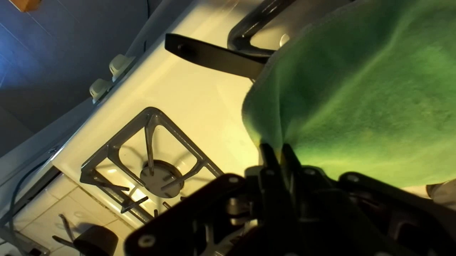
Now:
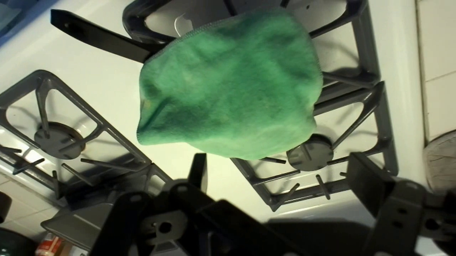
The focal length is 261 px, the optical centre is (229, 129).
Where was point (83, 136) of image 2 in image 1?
[182, 173]
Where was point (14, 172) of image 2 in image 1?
[122, 211]
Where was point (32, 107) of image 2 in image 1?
[140, 146]
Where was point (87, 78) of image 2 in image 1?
[190, 112]
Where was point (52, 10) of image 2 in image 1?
[166, 35]
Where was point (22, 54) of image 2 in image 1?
[136, 93]
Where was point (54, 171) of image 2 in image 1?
[155, 210]
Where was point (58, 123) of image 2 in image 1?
[160, 160]
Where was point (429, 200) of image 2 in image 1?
on the gripper
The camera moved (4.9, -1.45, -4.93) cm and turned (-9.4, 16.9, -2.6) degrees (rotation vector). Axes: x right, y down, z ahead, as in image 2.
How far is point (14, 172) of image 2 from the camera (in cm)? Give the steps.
In image 1: (122, 211)
Lens distortion: small
Corrected for the turn = (122, 211) rotated by (9.4, -16.9, 2.6) degrees = (20, 169)
Parallax in x = 20 - 14 = 6 px, too small to triangulate
Depth by eye ~ 50.4 cm
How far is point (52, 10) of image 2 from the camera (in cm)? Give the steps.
In image 1: (166, 35)
Lens distortion: small
Corrected for the turn = (166, 35) rotated by (9.4, -16.9, 2.6) degrees = (72, -39)
Parallax in y = -39 - 10 = -49 px
Pixels from centre = -39 - 129 = -168 px
Depth = (focal length * move down - pixels from centre * move ahead) / parallax = (261 * (-1.45) - (-168) * (-4.93)) / (-49) = (-378.45 - 828.24) / (-49) = -1206.69 / (-49) = 24.6 cm
